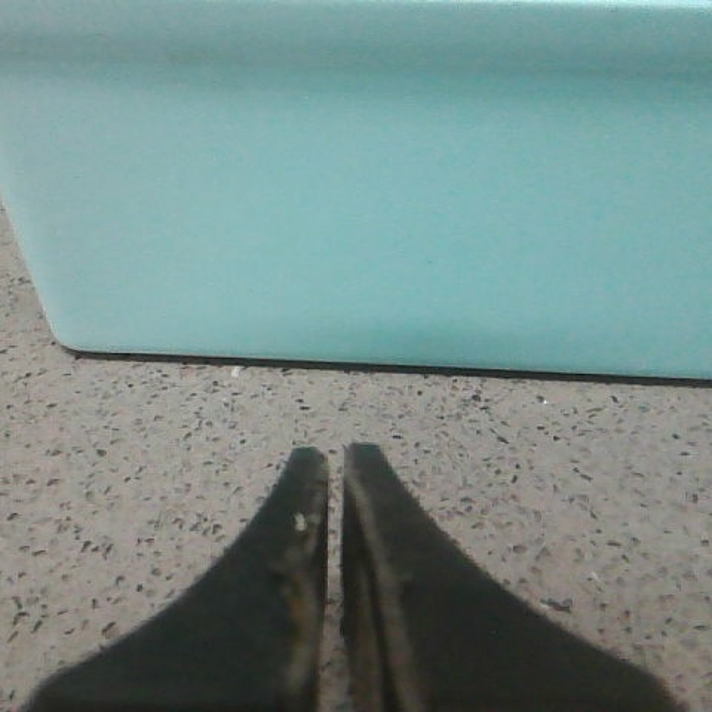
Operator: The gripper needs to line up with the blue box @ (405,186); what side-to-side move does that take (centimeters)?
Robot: 1.8 centimeters to the right.
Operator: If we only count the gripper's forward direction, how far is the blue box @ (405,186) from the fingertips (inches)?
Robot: Approximately 2.9 inches.
